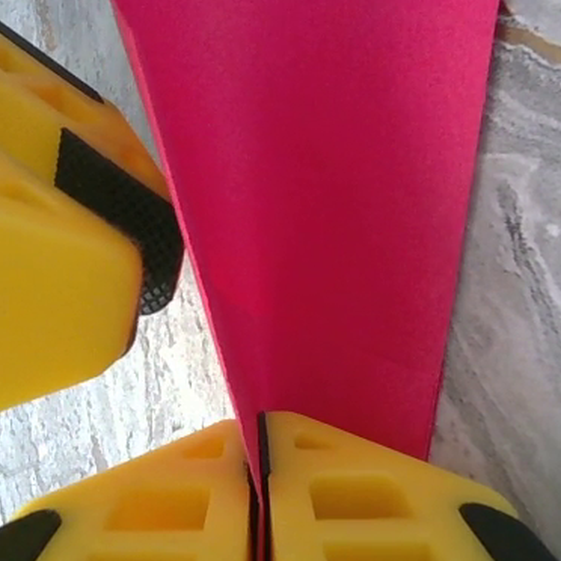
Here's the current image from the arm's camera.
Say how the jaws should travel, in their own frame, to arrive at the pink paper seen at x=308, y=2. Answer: 8 mm right, then 63 mm up, then 31 mm forward.
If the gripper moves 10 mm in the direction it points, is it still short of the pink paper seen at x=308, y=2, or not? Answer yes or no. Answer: Yes.
